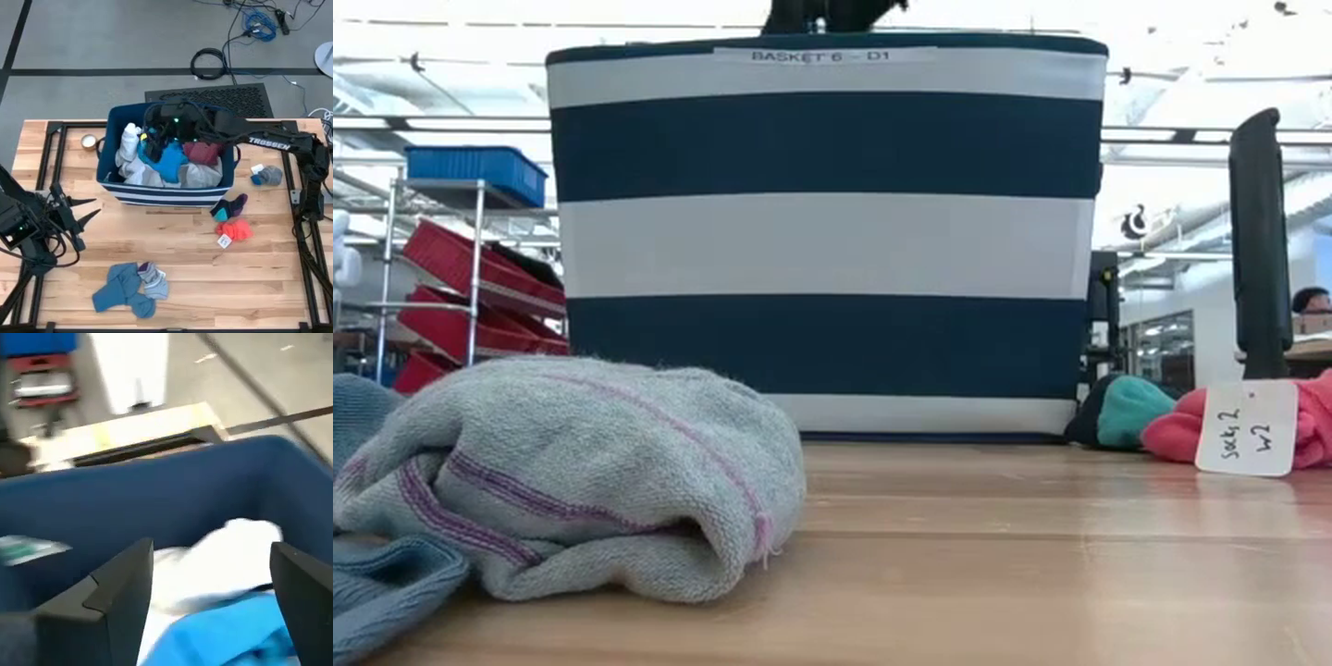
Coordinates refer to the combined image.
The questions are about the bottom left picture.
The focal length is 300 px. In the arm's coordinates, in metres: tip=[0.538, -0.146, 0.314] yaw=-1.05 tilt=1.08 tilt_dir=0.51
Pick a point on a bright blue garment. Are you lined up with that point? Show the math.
Bright blue garment: at (235, 629)
Spot straight below the gripper: (201, 634)
Gap right in the picture ≈ 0.021 m
Gap up in the picture ≈ 0.005 m
Picture right, in the arm's axes = (cos(yaw), sin(yaw)) = (cos(-1.05), sin(-1.05)) = (0.498, -0.867)
Picture up, in the arm's axes = (-sin(yaw), cos(yaw)) = (0.867, 0.498)
Move = gap right × picture right + gap up × picture up = 0.021 × (0.498, -0.867) + 0.005 × (0.867, 0.498) = (0.015, -0.016) m
New position = tip + move = (0.538, -0.146) + (0.015, -0.016) = (0.553, -0.162) m
Length of the move = √(0.015² + (-0.016)²) = 0.022 m
Lined up (within 0.02 m)? 0.022 ≥ 0.02, so no
